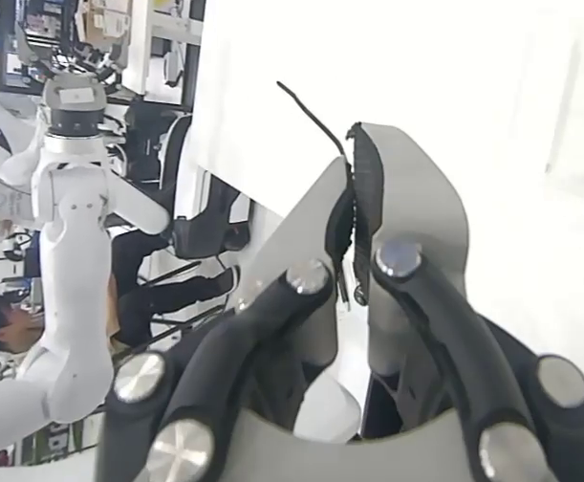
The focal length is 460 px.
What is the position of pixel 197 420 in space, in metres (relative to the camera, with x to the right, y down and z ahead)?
(-0.012, 0.025, 0.072)

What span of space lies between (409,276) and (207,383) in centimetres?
3.9

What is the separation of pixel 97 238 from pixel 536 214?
24.12 inches

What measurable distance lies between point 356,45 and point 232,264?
6.860 ft

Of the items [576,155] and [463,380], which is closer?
[463,380]

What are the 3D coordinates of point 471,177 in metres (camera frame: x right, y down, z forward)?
(0.131, -0.046, 0.286)

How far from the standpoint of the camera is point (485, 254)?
28.3cm

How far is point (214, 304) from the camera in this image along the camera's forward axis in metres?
2.657

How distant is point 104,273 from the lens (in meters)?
0.728

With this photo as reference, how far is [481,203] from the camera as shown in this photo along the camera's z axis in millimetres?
282

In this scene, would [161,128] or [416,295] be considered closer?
[416,295]

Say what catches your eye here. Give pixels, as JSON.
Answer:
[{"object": "thin black zip tie", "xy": [308, 113]}]

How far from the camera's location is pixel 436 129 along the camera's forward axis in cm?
31.2

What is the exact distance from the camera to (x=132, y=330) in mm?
2503

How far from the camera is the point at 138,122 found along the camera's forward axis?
277.0cm

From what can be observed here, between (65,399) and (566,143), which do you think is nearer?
(566,143)

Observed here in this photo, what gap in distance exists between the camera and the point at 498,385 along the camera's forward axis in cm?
6.6
